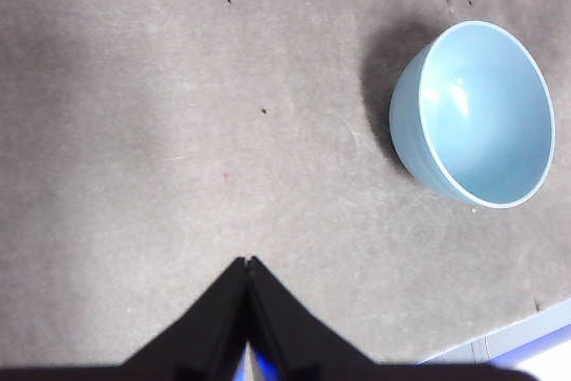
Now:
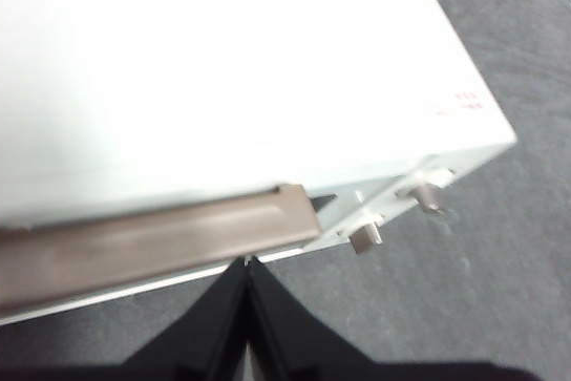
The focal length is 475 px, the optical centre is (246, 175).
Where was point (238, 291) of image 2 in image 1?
on the gripper
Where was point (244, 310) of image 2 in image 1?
on the gripper
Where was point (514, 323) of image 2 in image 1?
out of view
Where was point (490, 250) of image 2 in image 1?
out of view
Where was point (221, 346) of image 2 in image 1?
on the gripper
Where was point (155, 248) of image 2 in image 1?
out of view
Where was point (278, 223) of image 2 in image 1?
out of view
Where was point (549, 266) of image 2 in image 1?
out of view
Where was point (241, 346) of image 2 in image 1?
on the gripper
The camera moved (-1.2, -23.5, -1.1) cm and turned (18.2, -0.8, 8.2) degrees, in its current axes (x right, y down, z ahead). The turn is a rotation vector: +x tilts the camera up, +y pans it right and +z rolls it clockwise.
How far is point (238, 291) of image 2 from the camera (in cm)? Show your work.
Same point in image 1: it moves with the camera, so can't triangulate
Depth ≈ 10.7 cm
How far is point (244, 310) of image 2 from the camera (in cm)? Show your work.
Same point in image 1: it moves with the camera, so can't triangulate
Depth ≈ 11.0 cm
